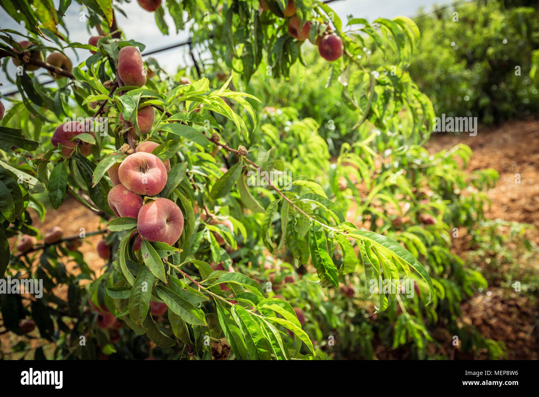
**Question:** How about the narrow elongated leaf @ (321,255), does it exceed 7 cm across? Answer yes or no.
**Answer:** No

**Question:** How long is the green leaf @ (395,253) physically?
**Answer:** 15.0 cm

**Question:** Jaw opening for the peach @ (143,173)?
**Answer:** 6.3 cm

